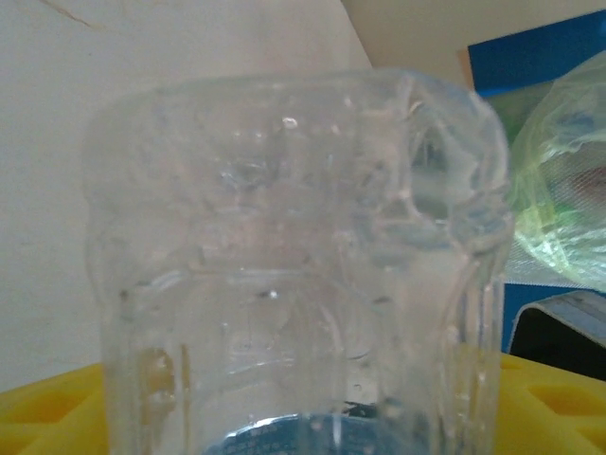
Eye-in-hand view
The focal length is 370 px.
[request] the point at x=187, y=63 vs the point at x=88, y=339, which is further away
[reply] point at x=187, y=63
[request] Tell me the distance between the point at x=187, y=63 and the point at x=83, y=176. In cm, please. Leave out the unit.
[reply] 10.2
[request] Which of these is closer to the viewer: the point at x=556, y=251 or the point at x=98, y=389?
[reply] point at x=98, y=389
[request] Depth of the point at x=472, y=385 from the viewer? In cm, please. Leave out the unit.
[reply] 8.0
